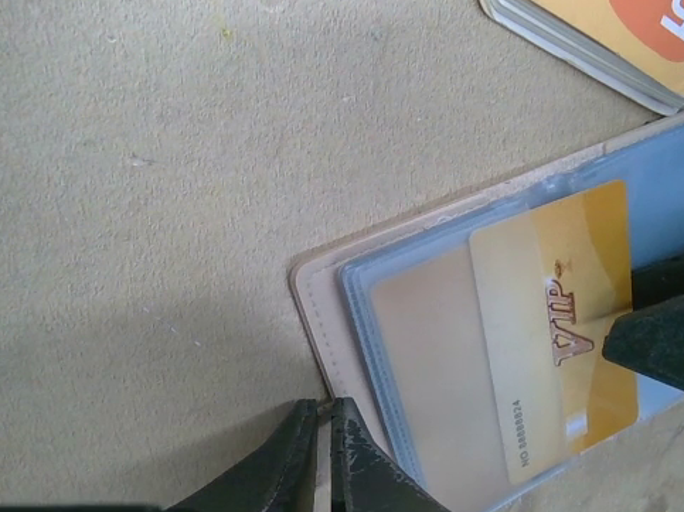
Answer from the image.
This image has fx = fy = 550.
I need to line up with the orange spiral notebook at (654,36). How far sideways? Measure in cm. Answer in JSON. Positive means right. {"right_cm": 8.9}
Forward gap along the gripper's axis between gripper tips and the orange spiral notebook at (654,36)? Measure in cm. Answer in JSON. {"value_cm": 7.3}
